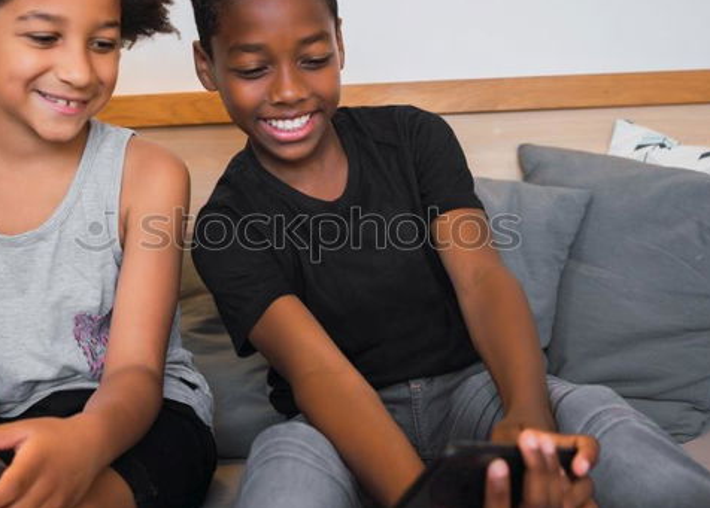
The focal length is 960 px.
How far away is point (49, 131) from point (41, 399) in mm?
303

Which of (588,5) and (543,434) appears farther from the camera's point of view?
(588,5)

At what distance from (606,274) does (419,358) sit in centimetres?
34

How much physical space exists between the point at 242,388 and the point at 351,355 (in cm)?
22

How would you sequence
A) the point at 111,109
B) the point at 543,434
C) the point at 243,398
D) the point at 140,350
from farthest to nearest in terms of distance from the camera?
the point at 111,109 → the point at 243,398 → the point at 140,350 → the point at 543,434

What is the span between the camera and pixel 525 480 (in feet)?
2.52

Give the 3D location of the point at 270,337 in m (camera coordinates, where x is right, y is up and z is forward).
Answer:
(-0.09, -0.09, 1.05)

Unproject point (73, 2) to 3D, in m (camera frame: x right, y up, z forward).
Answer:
(-0.31, 0.28, 1.04)

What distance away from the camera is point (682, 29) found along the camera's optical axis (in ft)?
5.16

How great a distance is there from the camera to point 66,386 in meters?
1.08

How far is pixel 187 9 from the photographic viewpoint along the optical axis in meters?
1.57

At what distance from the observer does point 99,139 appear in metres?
1.14

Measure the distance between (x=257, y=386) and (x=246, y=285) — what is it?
9.9 inches

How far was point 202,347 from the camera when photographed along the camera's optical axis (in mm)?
1334

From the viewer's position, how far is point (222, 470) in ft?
4.02

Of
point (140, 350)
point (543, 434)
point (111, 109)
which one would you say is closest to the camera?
point (543, 434)

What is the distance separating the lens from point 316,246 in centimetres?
114

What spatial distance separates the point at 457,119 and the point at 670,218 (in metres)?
0.40

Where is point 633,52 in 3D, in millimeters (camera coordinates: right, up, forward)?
(449, 326, 1580)

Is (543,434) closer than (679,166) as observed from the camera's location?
Yes

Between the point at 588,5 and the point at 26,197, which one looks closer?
the point at 26,197

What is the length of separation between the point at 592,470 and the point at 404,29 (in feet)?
2.91

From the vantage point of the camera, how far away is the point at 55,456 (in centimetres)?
80
